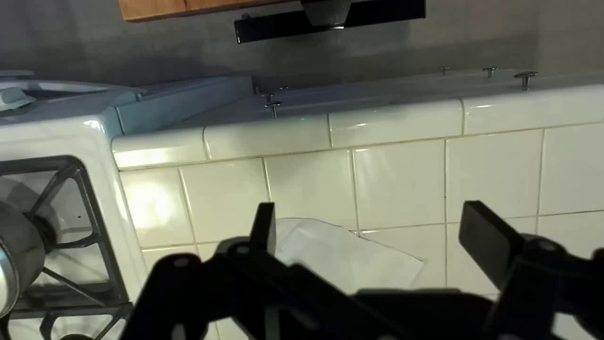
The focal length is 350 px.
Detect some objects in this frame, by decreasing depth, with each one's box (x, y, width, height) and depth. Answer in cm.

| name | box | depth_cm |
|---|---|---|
| white gas stove | [0, 77, 252, 263] | 46.4 |
| white paper napkin | [276, 219, 147, 75] | 46.1 |
| metal pot | [0, 202, 45, 116] | 43.6 |

